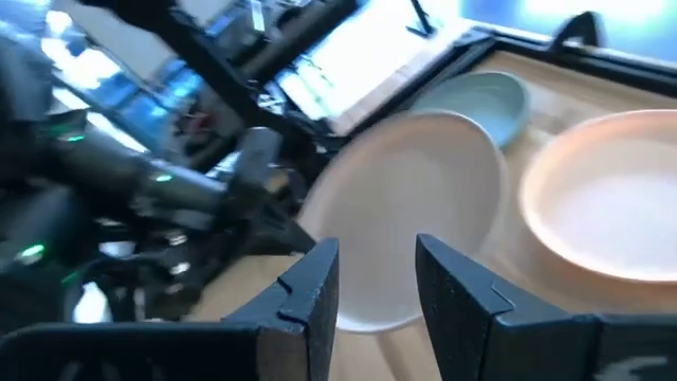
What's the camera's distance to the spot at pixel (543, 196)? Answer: about 37.6cm
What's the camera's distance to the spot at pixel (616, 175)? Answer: about 34.5cm
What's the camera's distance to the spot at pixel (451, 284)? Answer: about 7.6cm
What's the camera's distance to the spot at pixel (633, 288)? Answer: about 28.5cm
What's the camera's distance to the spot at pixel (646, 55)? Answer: about 40.9cm
